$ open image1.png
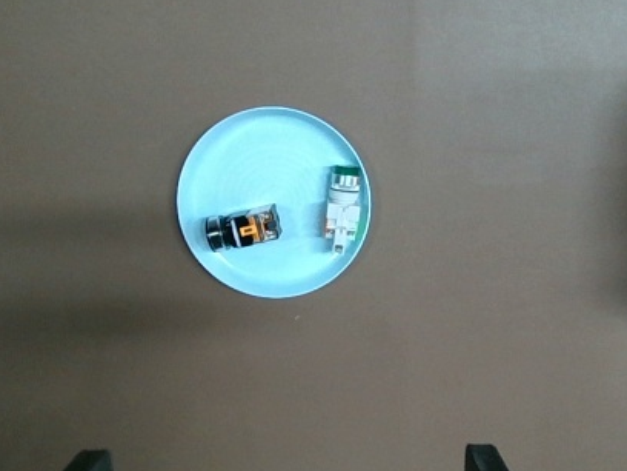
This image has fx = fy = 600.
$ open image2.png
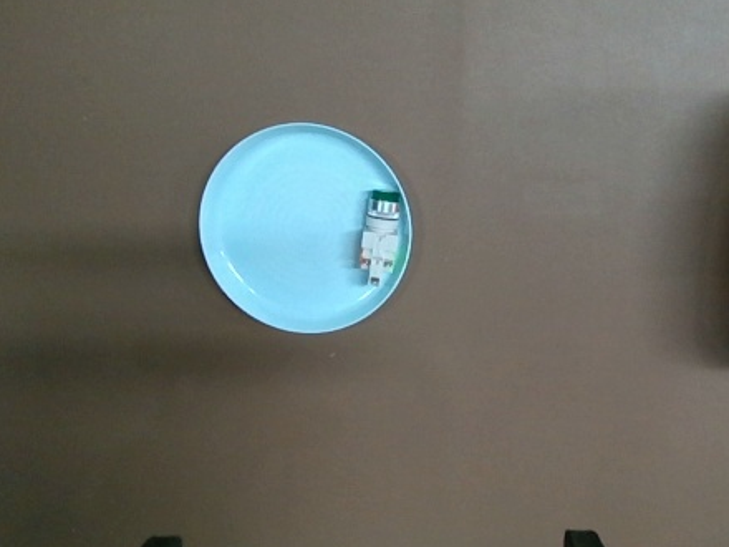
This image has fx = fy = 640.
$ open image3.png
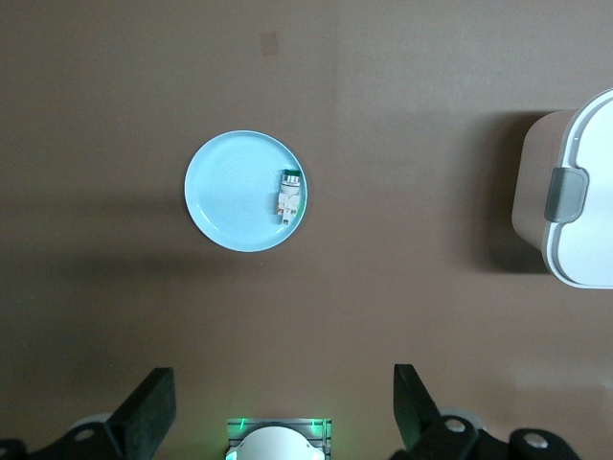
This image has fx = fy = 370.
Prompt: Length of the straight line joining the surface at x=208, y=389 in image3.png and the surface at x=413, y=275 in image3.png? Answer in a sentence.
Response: The estimated distance from the surface at x=413, y=275 in image3.png to the surface at x=208, y=389 in image3.png is 42 cm.

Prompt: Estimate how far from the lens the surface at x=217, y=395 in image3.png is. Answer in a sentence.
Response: The z-distance from the camera to the surface at x=217, y=395 in image3.png is 68 cm.

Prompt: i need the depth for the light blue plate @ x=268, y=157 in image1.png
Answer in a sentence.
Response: The camera's distance to the light blue plate @ x=268, y=157 in image1.png comes out to 58 cm.

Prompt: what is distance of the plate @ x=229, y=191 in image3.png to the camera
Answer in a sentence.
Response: The z-distance from the camera to the plate @ x=229, y=191 in image3.png is 57 cm.

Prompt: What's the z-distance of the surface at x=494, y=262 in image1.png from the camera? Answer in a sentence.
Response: The range from the camera to the surface at x=494, y=262 in image1.png is 59 cm.

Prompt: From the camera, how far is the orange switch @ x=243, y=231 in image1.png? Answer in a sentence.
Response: The scene depth at the orange switch @ x=243, y=231 in image1.png is 57 cm.

